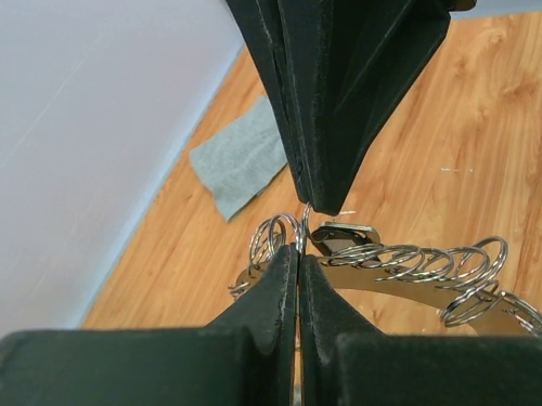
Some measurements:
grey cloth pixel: (236, 159)
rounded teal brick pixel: no rounded teal brick in this image
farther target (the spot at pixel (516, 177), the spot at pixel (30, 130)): the spot at pixel (30, 130)
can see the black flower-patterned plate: no
